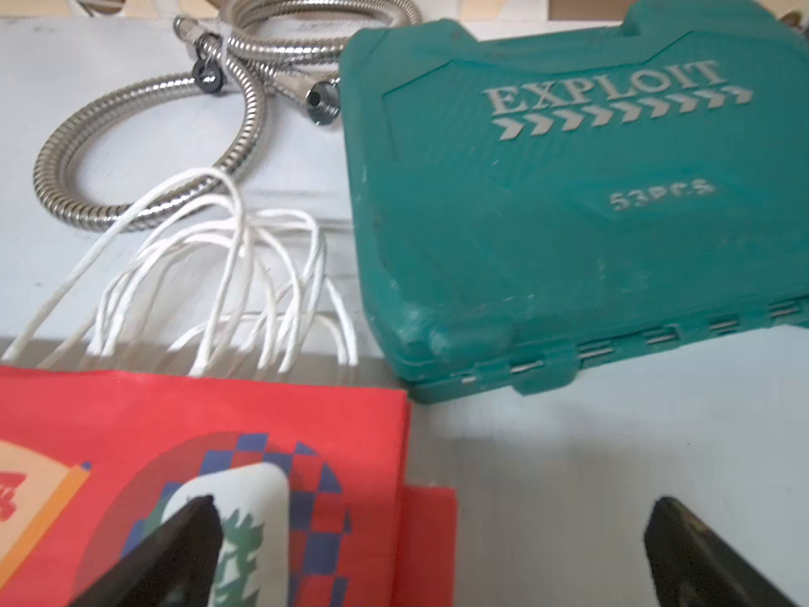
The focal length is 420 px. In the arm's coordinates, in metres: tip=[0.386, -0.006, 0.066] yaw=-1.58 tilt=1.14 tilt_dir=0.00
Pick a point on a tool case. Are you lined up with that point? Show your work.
Tool case: at (634, 178)
Spot straight below the gripper: (437, 562)
Gap right in the picture ≈ 0.076 m
Gap up in the picture ≈ 0.113 m
Picture right, in the arm's axes = (cos(yaw), sin(yaw)) = (cos(-1.58), sin(-1.58)) = (-0.009, -1.000)
Picture up, in the arm's axes = (-sin(yaw), cos(yaw)) = (1.000, -0.009)
Move = gap right × picture right + gap up × picture up = 0.076 × (-0.009, -1.000) + 0.113 × (1.000, -0.009) = (0.112, -0.077) m
Goal = tip + move = (0.386, -0.006) + (0.112, -0.077) = (0.498, -0.083) m
Length of the move = √(0.112² + (-0.077)²) = 0.136 m
Lined up (within 0.02 m)? 0.136 ≥ 0.02, so no
